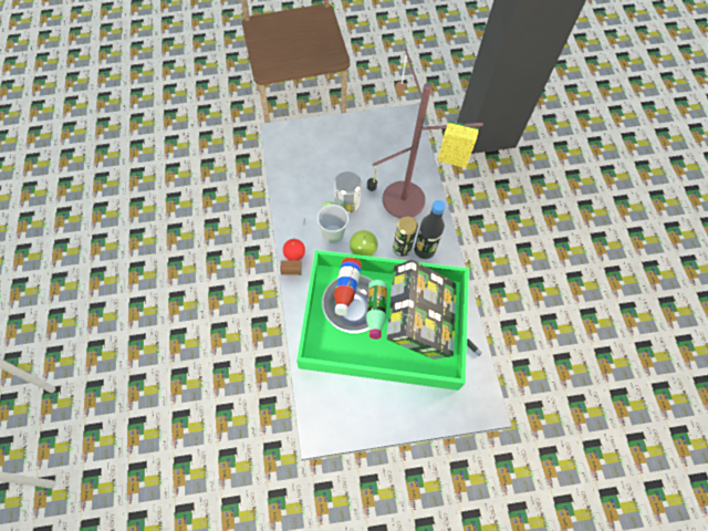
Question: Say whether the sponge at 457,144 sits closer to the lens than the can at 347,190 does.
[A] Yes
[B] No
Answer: A

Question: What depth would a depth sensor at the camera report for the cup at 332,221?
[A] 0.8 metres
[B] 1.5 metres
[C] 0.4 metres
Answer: B

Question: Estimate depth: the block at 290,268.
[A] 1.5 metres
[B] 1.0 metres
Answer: A

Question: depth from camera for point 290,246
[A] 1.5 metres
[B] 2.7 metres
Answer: A

